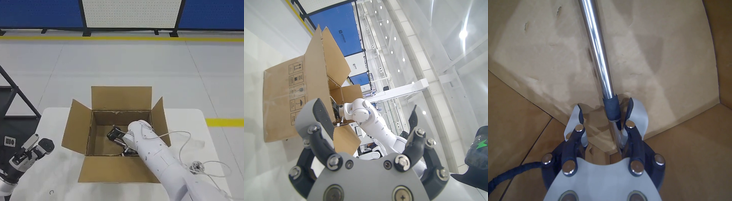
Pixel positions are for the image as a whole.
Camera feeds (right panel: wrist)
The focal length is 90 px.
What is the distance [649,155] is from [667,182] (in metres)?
0.106

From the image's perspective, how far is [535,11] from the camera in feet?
0.225

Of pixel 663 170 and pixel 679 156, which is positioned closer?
pixel 663 170

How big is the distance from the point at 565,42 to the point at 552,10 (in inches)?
1.03

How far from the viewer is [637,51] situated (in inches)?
3.64

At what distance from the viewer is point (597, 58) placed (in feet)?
0.290

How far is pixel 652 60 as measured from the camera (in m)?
0.098

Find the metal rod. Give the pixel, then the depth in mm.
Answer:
[597, 47], 82 mm

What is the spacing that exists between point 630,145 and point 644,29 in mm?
104

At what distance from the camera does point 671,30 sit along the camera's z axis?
0.082 m

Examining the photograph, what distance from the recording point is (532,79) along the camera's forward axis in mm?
106

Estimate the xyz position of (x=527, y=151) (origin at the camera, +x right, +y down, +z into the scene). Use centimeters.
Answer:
(-8.7, 5.4, 9.7)

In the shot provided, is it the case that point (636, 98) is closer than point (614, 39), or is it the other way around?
point (614, 39)

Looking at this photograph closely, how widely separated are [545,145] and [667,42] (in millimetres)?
185

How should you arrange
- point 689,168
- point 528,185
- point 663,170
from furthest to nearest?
1. point 689,168
2. point 528,185
3. point 663,170

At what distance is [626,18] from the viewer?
0.076m

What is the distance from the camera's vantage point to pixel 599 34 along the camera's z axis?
77 millimetres

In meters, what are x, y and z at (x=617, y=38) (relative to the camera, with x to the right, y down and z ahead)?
(0.010, -0.061, 0.086)
